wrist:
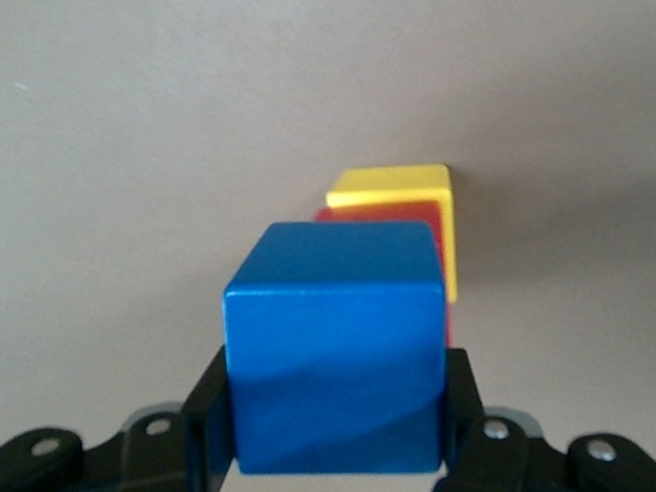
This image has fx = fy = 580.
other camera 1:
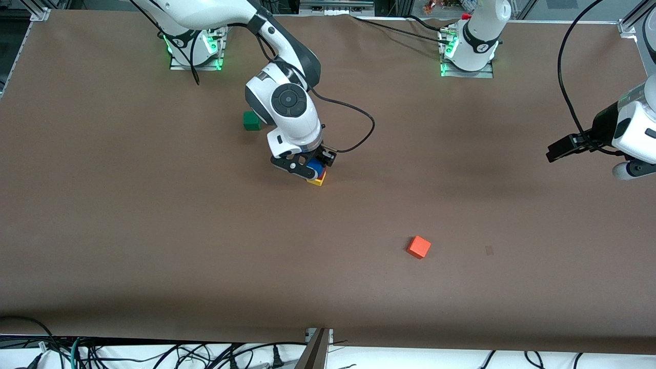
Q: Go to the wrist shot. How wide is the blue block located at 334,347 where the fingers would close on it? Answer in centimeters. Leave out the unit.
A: 5.0
